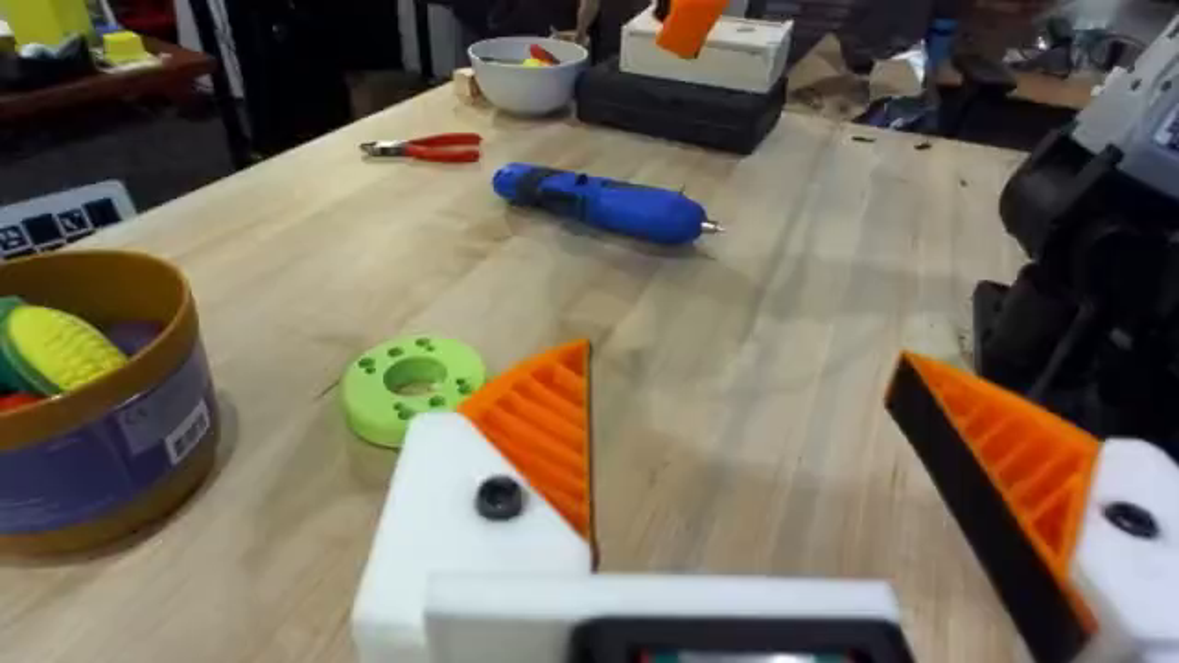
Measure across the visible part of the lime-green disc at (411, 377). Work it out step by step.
Real size: about 8.7 cm
Edges: (348, 424), (460, 343)
Size in pixels = sqrt((460 - 348)^2 + (424 - 343)^2) = 138 px
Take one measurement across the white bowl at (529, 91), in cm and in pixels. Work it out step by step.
Real size: about 12.6 cm
Edges: (476, 76), (577, 76)
Size in pixels = 577 - 476 = 101 px
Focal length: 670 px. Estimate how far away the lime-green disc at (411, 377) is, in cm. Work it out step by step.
Distance = focal length * real size / size in pixels = 670 * 8.7 / 138 = 42.2 cm
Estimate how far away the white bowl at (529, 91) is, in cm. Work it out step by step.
Distance = focal length * real size / size in pixels = 670 * 12.6 / 101 = 83.6 cm
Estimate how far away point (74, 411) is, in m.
0.278
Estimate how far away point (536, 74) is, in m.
0.807
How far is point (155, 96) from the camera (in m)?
3.631
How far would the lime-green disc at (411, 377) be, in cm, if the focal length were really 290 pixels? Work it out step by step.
Distance = focal length * real size / size in pixels = 290 * 8.7 / 138 = 18.3 cm
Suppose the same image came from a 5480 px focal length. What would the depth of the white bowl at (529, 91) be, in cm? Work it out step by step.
Distance = focal length * real size / size in pixels = 5480 * 12.6 / 101 = 683.6 cm
